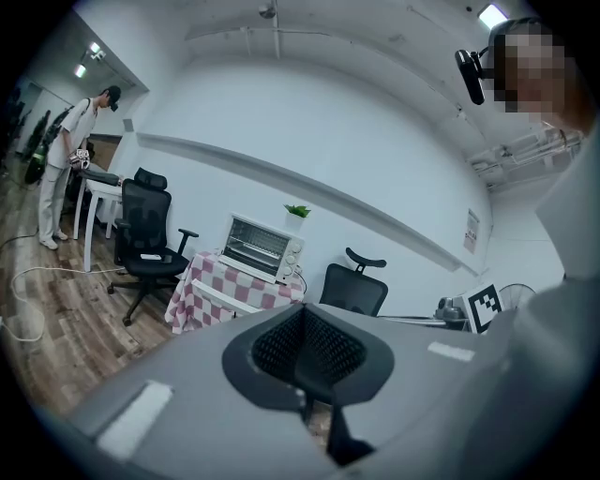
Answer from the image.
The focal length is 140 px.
Input: Which sits in front relative to the camera, point 289,355 or point 341,274?
Output: point 289,355
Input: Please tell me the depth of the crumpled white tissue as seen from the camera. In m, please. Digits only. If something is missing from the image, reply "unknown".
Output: unknown
Input: Tell me if point 331,216 is beyond 0.7 m from the camera.
Output: Yep
Input: Straight-line distance, point 335,222 to the small green plant seen at 297,211 (m)? Digits only. If something is missing from the image, reply "unknown".
Output: 0.67
